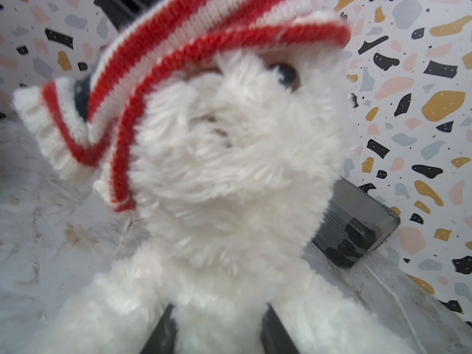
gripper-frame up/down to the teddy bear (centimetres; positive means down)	-7.5
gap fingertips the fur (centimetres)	6.7
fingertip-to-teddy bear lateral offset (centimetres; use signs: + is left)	0.2
